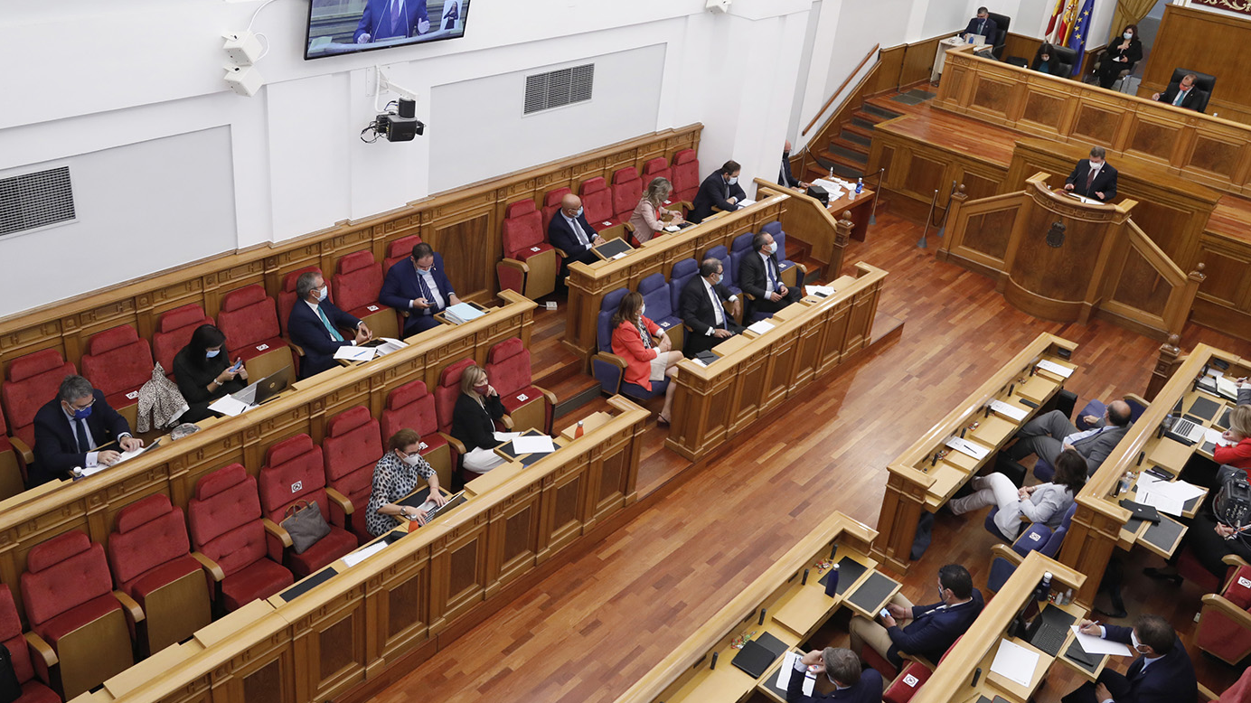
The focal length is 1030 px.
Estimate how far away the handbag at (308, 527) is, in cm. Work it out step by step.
Endpoints: (292, 509), (311, 545)
True span ≈ 20.1 cm
Span in the image = √((311 − 292)² + (545 − 509)²) = 41 px
Depth = focal length × true span / span in the image = 1030 × 20.1 / 41 = 505.0 cm
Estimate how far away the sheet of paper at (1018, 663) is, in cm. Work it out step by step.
Endpoints: (995, 655), (1034, 670)
True span ≈ 19.1 cm
Span in the image = √((1034 − 995)² + (670 − 655)²) = 42 px
Depth = focal length × true span / span in the image = 1030 × 19.1 / 42 = 468.4 cm
